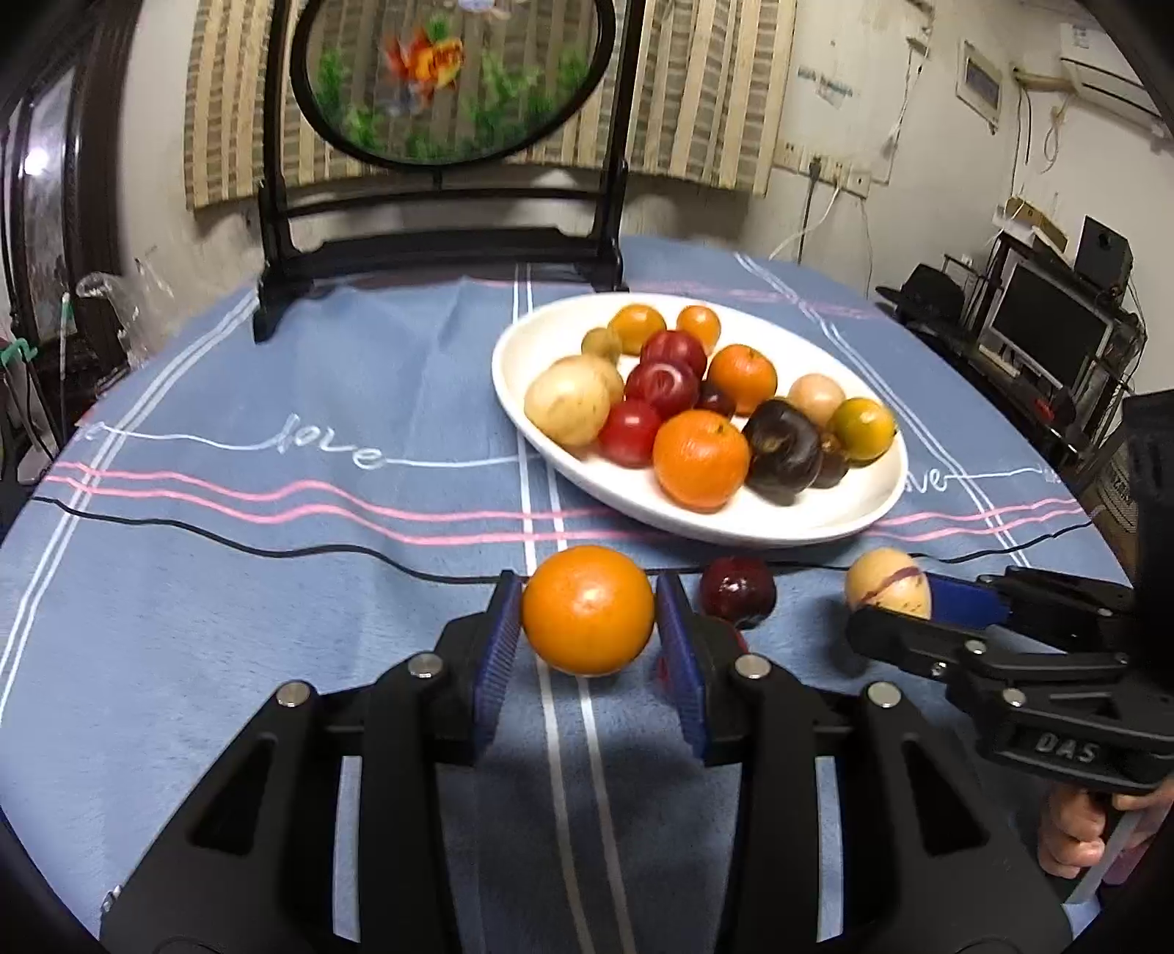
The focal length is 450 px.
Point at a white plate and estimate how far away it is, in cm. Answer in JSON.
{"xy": [552, 332], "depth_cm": 29.7}
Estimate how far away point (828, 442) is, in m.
0.227
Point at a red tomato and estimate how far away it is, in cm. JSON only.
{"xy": [625, 439], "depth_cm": 21.3}
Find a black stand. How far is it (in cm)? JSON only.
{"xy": [291, 273], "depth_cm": 35.4}
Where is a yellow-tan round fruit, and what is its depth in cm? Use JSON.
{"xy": [886, 577], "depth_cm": 12.7}
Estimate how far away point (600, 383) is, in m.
0.200
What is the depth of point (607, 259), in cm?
40.9
